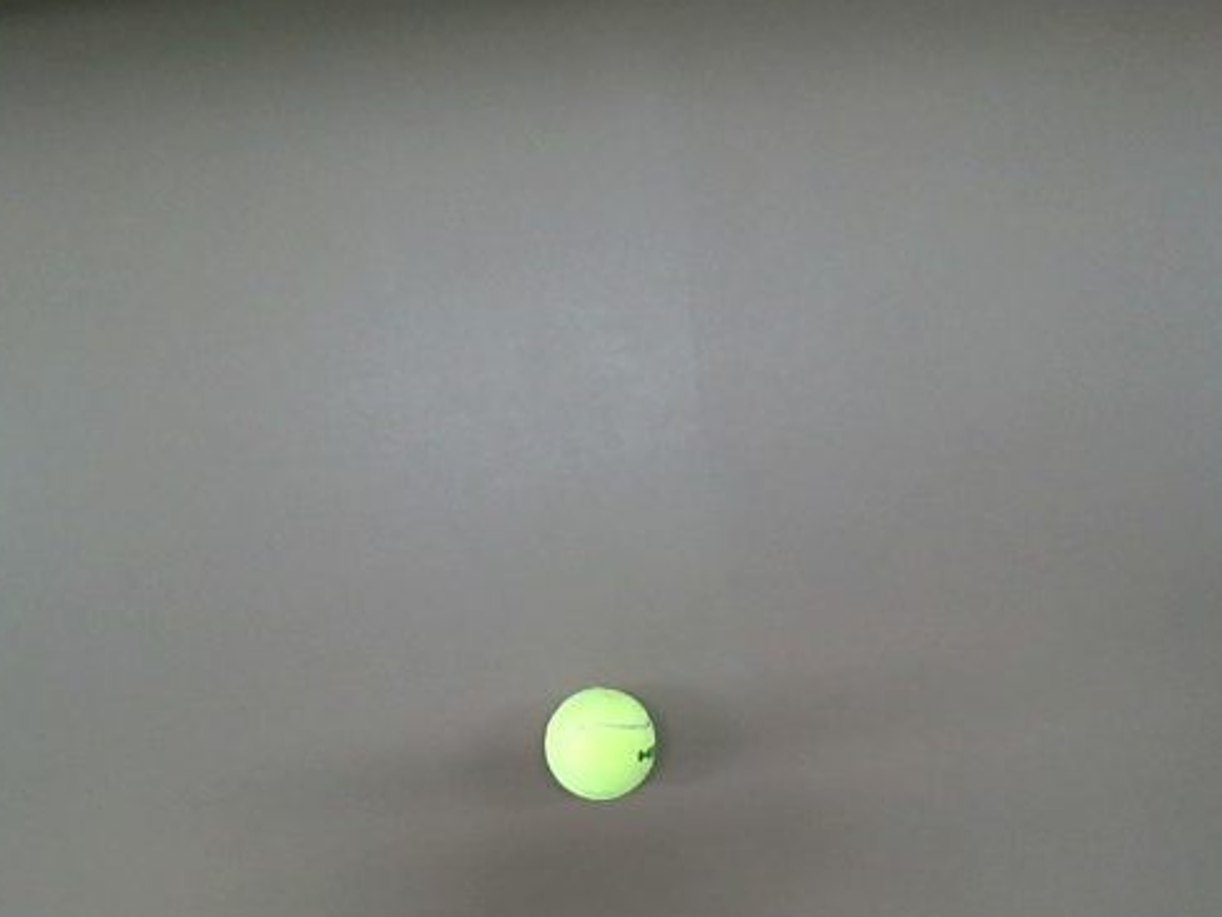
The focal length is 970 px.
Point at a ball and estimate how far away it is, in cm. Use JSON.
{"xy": [601, 728], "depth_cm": 55.4}
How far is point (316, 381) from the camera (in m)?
0.587
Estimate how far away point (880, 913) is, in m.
0.622
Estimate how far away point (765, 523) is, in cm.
59.8
